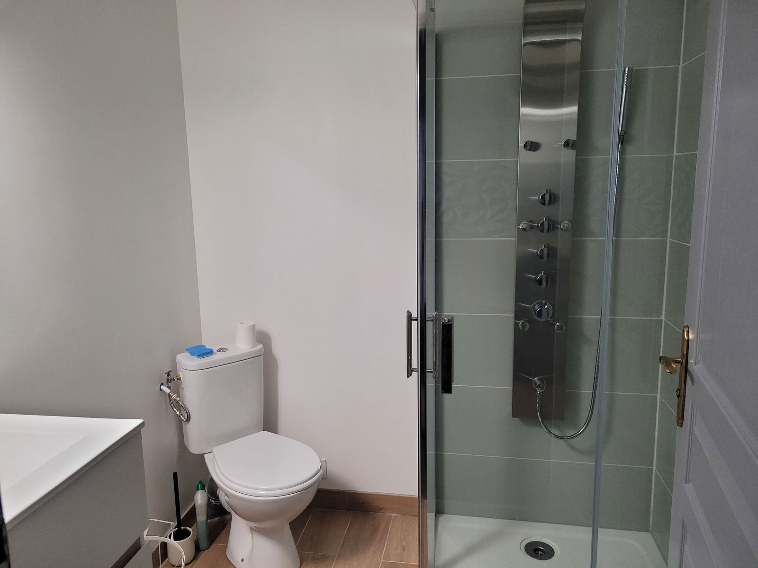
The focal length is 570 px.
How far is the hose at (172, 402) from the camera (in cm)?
214.7
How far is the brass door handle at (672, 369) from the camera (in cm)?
116.7
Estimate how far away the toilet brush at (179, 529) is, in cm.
215.8
